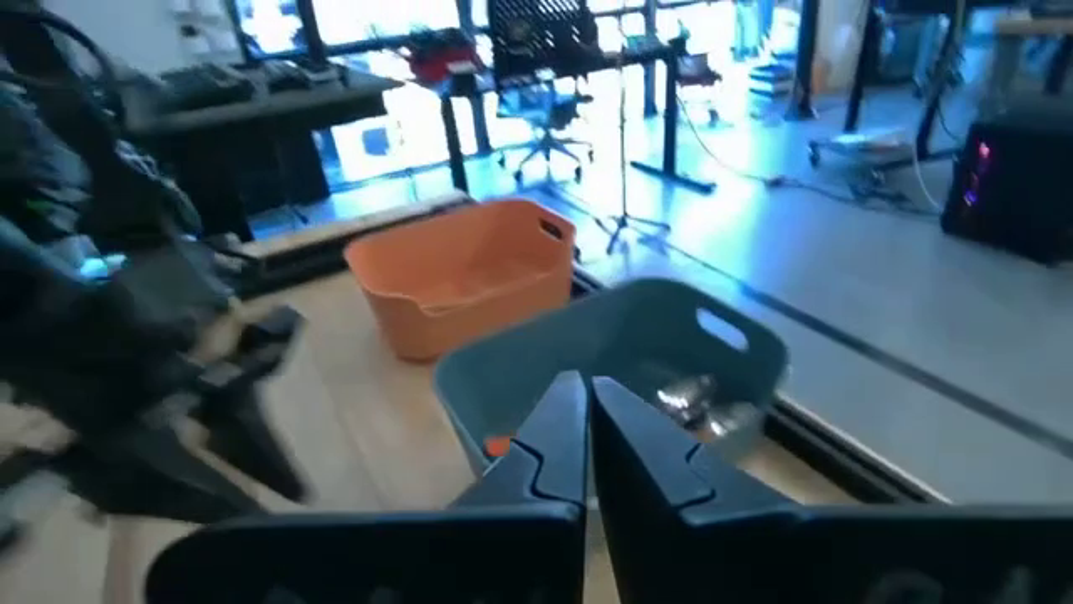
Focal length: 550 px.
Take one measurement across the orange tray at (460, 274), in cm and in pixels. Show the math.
True size ≈ 19.8 cm
Edges: (370, 307), (574, 239)
Apparent size = √((574 − 370)² + (307 − 239)²) = 215 px
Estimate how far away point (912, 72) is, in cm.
394.5
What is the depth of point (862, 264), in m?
2.285
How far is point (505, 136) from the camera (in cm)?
360.8
